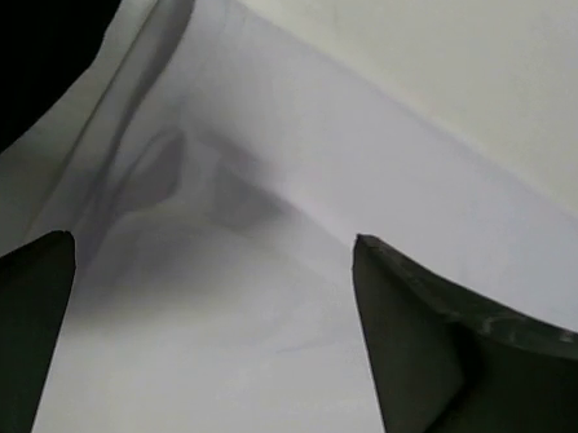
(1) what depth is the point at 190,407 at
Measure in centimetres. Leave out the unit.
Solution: 25
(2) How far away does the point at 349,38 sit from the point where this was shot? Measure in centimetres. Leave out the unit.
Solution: 18
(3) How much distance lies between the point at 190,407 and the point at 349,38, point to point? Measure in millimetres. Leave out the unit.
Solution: 182
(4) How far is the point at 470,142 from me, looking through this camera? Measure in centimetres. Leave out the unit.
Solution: 24
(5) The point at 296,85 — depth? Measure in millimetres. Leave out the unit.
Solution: 177
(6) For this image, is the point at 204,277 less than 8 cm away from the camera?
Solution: no
